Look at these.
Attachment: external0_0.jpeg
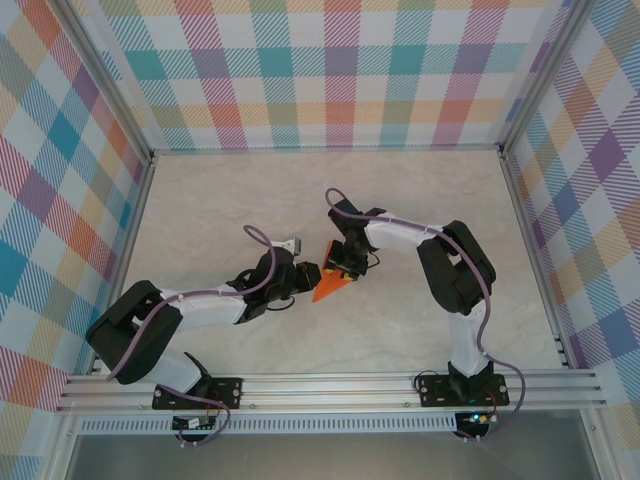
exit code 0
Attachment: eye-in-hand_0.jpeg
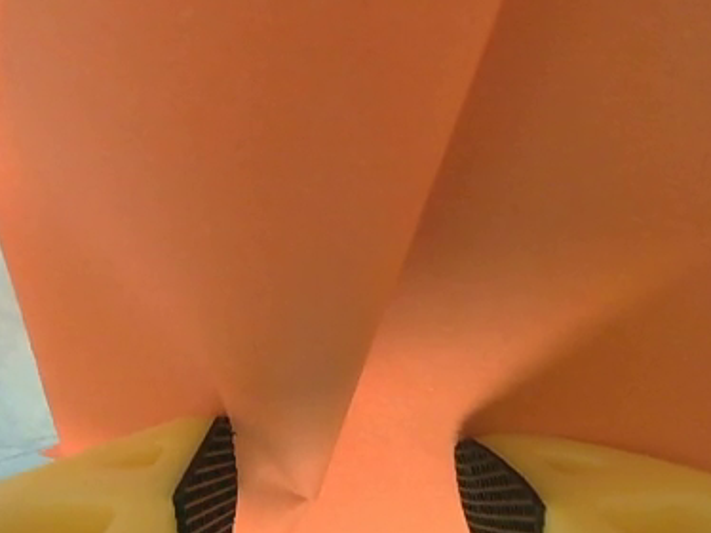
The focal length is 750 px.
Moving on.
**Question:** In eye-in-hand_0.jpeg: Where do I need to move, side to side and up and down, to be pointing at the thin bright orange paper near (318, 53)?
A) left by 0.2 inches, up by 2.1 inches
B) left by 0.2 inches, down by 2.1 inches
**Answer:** A

